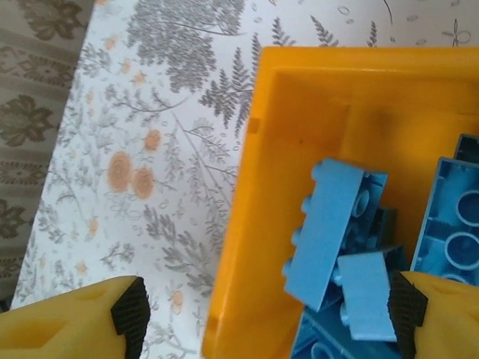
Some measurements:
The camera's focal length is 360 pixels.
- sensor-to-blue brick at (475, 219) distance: 13.3 centimeters.
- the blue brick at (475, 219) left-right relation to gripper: Right.
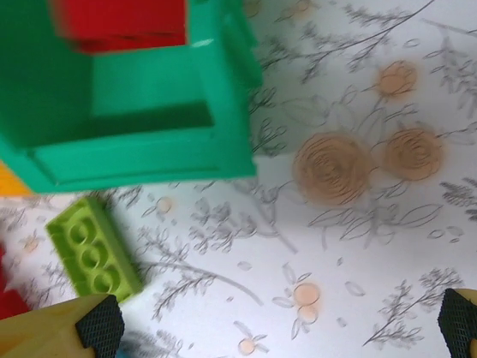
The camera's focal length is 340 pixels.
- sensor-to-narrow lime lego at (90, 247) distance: 18.7 centimeters.
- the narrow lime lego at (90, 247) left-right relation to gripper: Left.
